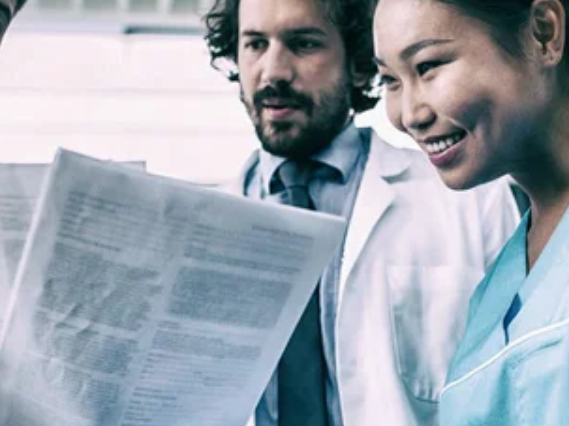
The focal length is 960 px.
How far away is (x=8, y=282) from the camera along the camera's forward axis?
33.5 inches

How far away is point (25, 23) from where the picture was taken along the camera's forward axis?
144 inches

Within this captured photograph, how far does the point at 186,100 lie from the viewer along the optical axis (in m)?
3.98

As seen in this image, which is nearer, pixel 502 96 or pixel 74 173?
pixel 74 173

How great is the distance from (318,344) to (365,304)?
12cm

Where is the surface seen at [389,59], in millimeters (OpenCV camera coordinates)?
(123, -181, 1149)

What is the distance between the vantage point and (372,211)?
1.75 metres

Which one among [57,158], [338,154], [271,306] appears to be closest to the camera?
[57,158]

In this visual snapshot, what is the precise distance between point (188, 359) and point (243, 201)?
0.17 metres

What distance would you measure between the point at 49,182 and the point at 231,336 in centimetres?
24

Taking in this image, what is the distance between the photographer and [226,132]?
4.07 meters

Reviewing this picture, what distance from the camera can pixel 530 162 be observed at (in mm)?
1110

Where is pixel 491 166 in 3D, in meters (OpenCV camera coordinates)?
(0.23, -0.05, 1.10)

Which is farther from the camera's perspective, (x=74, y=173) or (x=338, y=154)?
(x=338, y=154)

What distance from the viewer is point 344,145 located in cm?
188

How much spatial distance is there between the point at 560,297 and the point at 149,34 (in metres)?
3.18

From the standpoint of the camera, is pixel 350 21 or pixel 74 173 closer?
pixel 74 173

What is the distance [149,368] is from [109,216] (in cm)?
16

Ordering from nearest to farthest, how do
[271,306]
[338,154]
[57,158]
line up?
1. [57,158]
2. [271,306]
3. [338,154]

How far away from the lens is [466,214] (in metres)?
1.80

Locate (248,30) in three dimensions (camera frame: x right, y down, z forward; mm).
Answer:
(-70, -354, 1885)

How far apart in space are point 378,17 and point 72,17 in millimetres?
2686

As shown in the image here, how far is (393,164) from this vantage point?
6.07 ft
